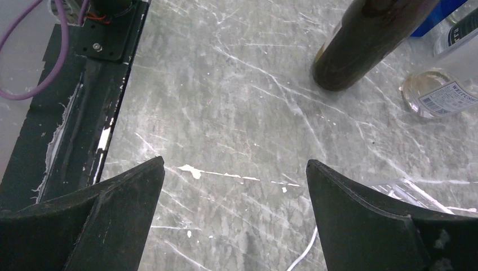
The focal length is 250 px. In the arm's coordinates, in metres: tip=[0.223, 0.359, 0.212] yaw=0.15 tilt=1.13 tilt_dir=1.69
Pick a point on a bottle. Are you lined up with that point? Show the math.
Bottle: at (379, 22)
Spot straight below the gripper: (229, 184)
Error right in the picture ≈ 0.147 m
Error up in the picture ≈ 0.154 m
Picture right, in the arm's axes = (cos(yaw), sin(yaw)) = (cos(0.15), sin(0.15)) = (0.989, 0.149)
Picture up, in the arm's axes = (-sin(yaw), cos(yaw)) = (-0.149, 0.989)
Move = error right × picture right + error up × picture up = 0.147 × (0.989, 0.149) + 0.154 × (-0.149, 0.989) = (0.122, 0.174) m
New position = tip + move = (0.223, 0.359) + (0.122, 0.174) = (0.345, 0.533) m
Distance to move = √(0.122² + 0.174²) = 0.213 m
Lined up (within 0.02 m)? 0.213 ≥ 0.02, so no
